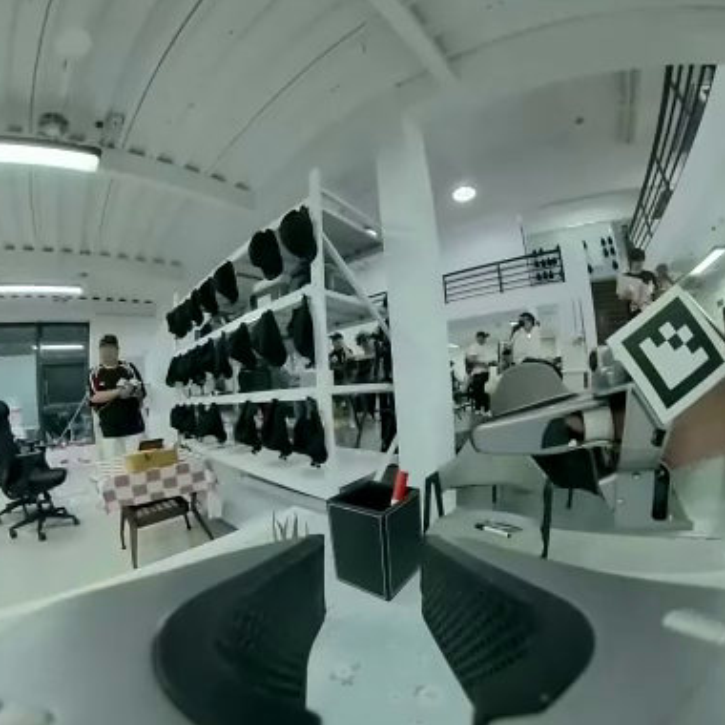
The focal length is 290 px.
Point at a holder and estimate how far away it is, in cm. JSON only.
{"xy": [374, 540], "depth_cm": 31.0}
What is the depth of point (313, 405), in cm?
113.2
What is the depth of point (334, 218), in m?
1.232
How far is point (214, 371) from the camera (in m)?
1.669
